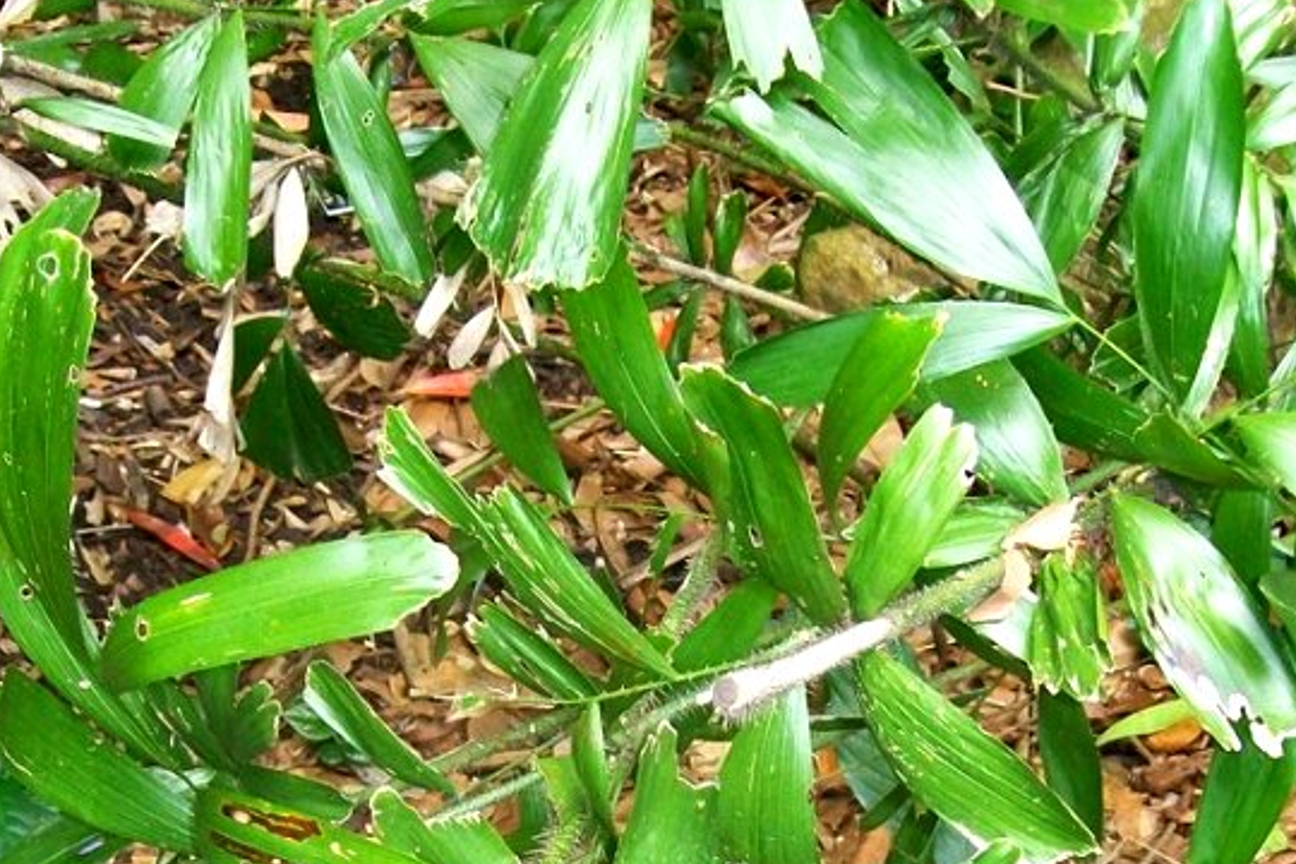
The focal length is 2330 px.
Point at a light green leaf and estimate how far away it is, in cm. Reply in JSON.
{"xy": [279, 606], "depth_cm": 98.0}
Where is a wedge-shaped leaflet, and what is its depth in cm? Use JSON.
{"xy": [1189, 188], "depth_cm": 113.4}
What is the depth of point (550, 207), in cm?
110.2
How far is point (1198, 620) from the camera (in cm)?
115.5
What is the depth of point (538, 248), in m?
1.09
